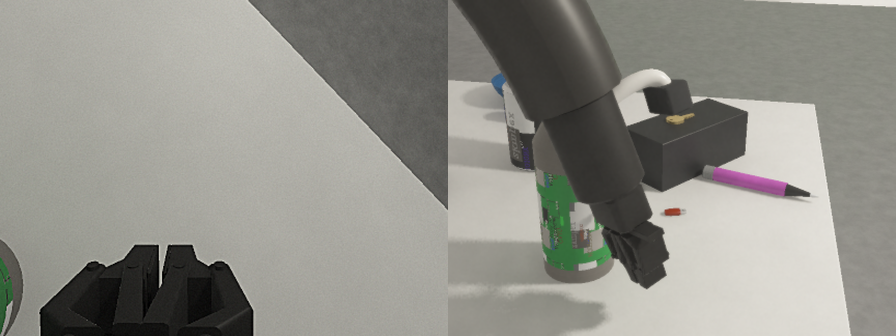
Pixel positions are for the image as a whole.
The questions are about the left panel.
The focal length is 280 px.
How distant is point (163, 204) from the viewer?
0.171 metres

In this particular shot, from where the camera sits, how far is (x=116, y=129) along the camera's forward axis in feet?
0.536

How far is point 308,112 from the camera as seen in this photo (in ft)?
0.700

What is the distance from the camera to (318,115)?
8.52 inches

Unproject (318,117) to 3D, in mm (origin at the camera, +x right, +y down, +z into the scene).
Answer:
(69, -38, 216)

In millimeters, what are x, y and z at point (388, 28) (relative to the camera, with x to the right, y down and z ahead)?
(649, -559, 1154)

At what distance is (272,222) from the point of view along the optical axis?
196 millimetres

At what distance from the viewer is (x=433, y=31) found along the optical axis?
48.88 inches

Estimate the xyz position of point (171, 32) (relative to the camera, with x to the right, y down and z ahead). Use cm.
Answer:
(-3.6, -9.2, 18.0)

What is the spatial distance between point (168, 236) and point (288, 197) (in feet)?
0.279

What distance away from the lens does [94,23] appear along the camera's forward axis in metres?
0.162

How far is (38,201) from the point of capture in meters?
0.147

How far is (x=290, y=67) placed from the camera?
0.211 meters
